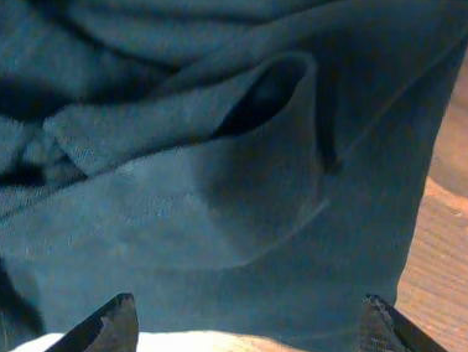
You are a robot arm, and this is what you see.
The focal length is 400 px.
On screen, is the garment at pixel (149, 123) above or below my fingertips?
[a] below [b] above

b

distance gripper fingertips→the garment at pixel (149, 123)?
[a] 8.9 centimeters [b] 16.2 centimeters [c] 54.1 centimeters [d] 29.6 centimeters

a

